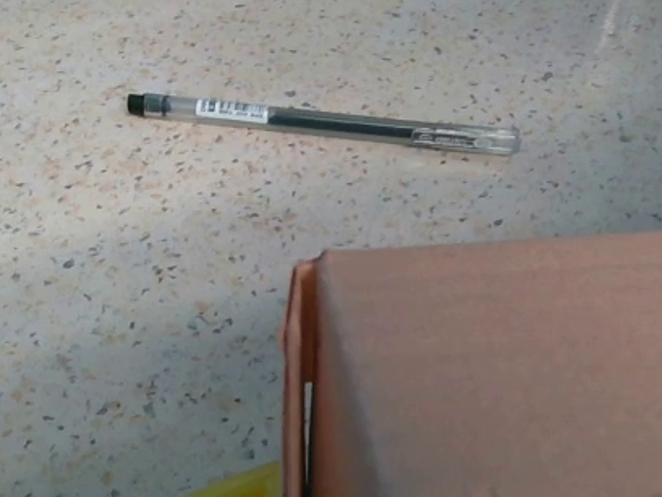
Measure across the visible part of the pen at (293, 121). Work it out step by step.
True size: about 14.3 cm
Edge pixels: (129, 105), (519, 143)
Apparent size = sqrt((519 - 129)^2 + (143 - 105)^2) = 392 px
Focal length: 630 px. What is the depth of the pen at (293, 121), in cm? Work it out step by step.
Depth = focal length * true size / apparent size = 630 * 14.3 / 392 = 23.0 cm
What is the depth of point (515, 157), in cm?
23.1
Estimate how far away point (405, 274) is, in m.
0.064
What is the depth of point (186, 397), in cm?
16.6
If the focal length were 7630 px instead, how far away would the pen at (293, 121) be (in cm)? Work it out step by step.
Depth = focal length * true size / apparent size = 7630 * 14.3 / 392 = 278.3 cm
